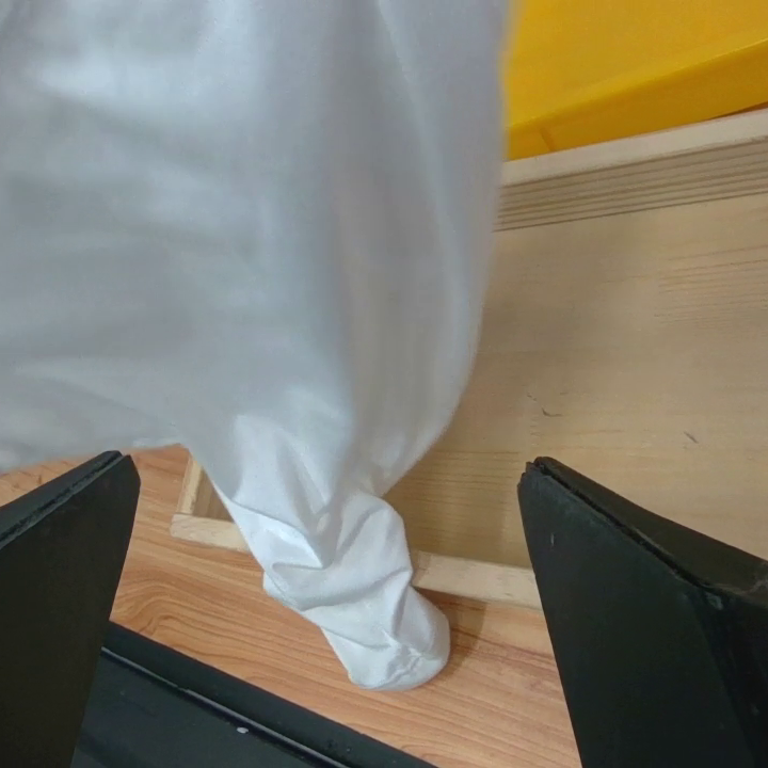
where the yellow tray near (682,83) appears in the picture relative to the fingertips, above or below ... above
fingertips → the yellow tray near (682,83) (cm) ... 32
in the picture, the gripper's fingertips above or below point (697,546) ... above
